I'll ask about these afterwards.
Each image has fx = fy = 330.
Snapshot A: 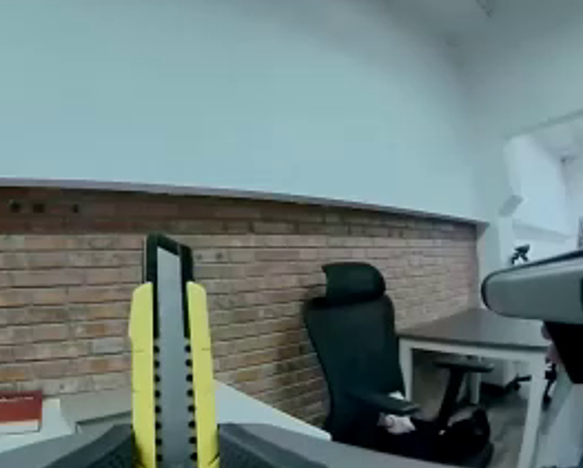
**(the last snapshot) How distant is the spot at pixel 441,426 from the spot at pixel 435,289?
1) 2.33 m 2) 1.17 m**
2

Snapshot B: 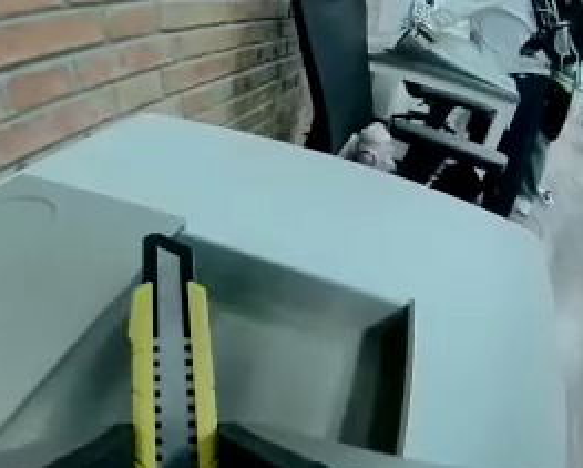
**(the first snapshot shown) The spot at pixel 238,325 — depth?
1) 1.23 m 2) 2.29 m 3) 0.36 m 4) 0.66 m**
1

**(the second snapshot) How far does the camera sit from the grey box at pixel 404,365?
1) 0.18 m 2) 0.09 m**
1

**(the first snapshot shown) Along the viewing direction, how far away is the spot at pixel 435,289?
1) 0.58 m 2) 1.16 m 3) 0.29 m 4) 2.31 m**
4

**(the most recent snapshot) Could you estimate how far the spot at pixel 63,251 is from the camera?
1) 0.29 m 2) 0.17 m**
2

